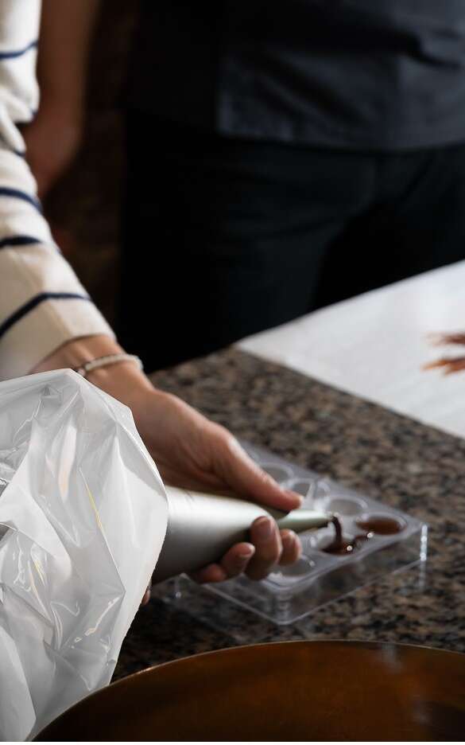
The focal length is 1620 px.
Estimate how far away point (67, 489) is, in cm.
74.1
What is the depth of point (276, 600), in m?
0.910
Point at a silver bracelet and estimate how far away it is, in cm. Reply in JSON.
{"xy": [107, 361], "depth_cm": 102.4}
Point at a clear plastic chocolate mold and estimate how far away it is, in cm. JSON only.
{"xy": [315, 558], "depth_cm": 94.6}
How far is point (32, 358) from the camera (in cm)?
102.7
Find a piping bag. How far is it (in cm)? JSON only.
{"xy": [215, 528], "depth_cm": 87.9}
